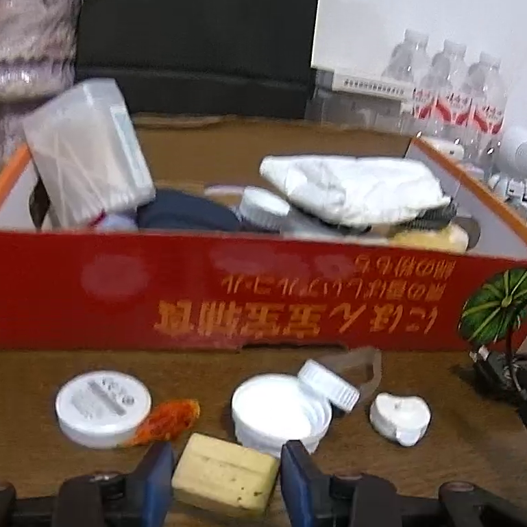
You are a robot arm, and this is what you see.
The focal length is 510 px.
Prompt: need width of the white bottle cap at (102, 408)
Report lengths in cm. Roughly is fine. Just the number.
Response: 4

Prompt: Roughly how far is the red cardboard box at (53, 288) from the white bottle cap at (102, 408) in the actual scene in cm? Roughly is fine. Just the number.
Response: 6

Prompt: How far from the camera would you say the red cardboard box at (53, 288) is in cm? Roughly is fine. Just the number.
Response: 23

